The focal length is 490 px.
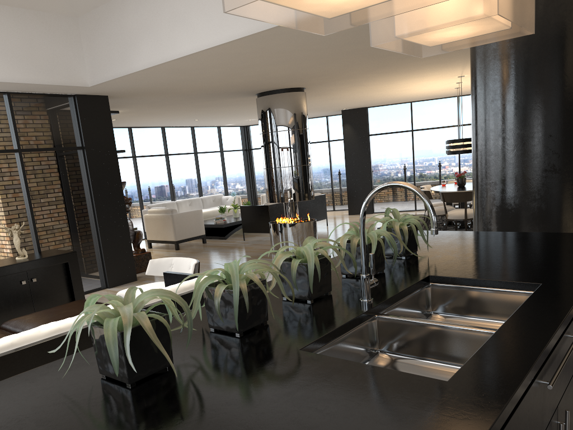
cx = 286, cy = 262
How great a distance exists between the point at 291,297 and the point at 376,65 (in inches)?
227

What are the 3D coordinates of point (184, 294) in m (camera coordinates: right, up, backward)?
(-0.71, -0.22, -3.42)

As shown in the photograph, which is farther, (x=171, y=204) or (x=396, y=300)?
(x=171, y=204)

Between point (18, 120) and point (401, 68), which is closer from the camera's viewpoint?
point (18, 120)

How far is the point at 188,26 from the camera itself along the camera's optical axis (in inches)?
196

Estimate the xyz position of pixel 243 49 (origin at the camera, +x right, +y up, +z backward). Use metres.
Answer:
(-0.44, 2.18, -5.05)

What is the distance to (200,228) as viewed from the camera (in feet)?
34.8

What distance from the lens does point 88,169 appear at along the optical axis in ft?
22.7

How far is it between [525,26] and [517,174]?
1.69 meters

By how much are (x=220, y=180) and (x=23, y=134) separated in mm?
8195

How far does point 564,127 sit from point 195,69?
13.3 ft

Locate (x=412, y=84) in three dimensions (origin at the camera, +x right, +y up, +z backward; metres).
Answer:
(2.31, 3.27, -9.10)

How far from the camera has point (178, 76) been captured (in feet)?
20.2

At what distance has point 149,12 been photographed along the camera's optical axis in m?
5.28

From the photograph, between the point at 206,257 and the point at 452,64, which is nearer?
the point at 452,64

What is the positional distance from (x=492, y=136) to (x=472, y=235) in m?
1.24

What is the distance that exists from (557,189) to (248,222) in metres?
7.33

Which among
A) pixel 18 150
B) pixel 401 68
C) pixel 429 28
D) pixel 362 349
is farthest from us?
pixel 401 68

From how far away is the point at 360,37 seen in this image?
5032 mm

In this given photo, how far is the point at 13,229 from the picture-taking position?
580cm

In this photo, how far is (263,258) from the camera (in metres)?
8.38

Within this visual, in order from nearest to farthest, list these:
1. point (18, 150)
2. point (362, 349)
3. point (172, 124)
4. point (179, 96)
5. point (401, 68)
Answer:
1. point (362, 349)
2. point (18, 150)
3. point (401, 68)
4. point (179, 96)
5. point (172, 124)

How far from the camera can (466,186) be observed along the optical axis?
9.72 m
